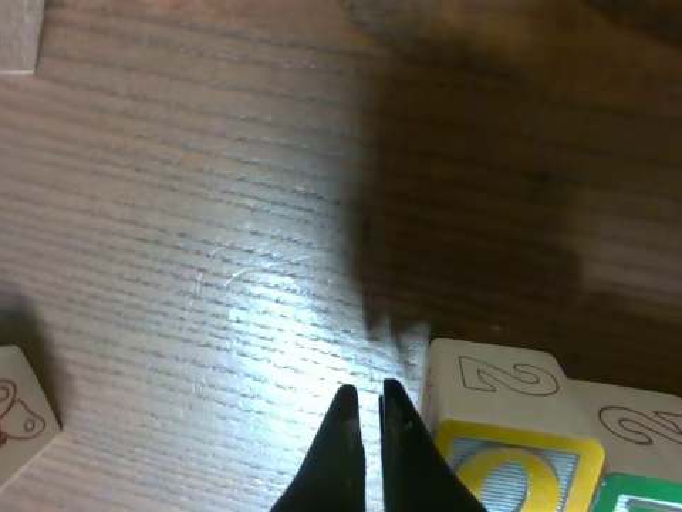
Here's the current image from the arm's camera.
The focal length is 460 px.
How far back from the spot at column 520, row 427 is the spot at column 165, row 219 along the optical axis (millimetres)? Digits only. 32
What is the distance between the camera and the spot at column 586, row 36 (millimetres)? Digits only. 86
how far away is the spot at column 91, row 441 from the camera in this shot
Answer in millimetres. Digits only. 134
Work out how far the spot at column 83, row 455 is from the camera's viewpoint. Answer in millimetres. Digits only. 136
Give me the range from the camera to the spot at column 482, row 455. Answer in millimetres. Digits only. 79
Would you say the spot at column 185, row 300 lies more than 70 mm from where the camera is? Yes.
